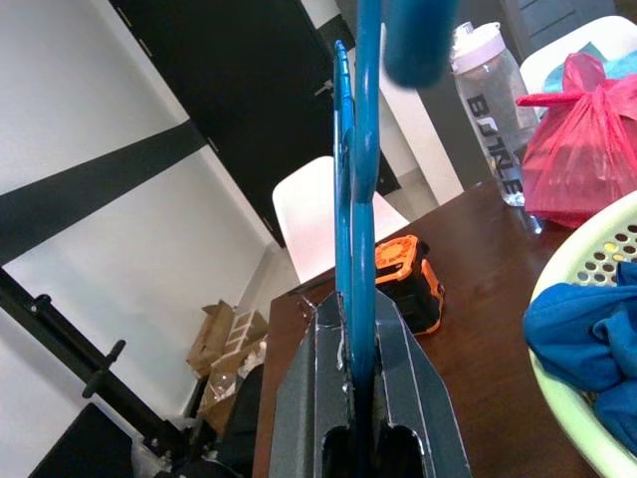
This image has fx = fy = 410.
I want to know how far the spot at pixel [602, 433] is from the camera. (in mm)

160 millimetres

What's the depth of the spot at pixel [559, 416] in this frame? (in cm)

17.6 centimetres

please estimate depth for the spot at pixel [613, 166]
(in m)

0.383 metres

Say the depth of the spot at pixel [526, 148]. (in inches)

19.0 inches

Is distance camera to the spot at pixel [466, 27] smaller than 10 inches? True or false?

false

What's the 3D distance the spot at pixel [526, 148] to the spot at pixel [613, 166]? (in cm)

11.1 centimetres

